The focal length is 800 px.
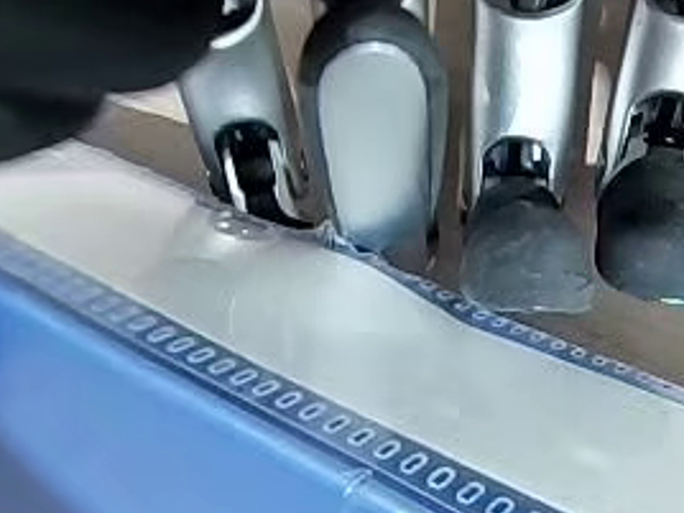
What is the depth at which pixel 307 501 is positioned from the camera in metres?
0.08

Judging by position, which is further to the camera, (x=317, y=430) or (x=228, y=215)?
(x=228, y=215)

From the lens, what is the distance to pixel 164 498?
0.289 ft

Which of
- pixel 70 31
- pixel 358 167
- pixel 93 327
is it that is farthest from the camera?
pixel 358 167

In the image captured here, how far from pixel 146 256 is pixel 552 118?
2.64 inches

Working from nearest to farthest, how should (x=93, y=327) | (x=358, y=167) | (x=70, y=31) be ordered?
(x=70, y=31) < (x=93, y=327) < (x=358, y=167)

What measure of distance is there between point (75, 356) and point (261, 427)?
2.5cm

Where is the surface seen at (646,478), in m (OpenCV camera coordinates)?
(0.030, 0.022, 0.079)

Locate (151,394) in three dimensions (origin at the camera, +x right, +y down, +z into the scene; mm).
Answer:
(-20, 15, 84)

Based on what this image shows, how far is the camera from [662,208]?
0.403 ft

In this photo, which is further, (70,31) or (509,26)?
(509,26)

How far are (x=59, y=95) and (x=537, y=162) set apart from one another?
8.4cm

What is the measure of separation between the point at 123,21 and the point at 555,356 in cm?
6.2

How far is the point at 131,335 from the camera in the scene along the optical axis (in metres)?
0.09

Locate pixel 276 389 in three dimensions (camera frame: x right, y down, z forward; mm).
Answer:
(-7, 14, 84)

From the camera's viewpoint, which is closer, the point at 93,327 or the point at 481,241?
the point at 93,327

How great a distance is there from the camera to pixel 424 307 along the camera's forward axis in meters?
0.10

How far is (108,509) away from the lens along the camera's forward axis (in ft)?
0.31

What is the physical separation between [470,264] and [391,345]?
3.8 cm

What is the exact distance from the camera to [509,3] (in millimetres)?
113

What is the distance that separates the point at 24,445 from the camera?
3.95 inches

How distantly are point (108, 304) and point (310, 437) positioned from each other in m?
0.03

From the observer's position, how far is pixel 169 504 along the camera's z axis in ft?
0.29
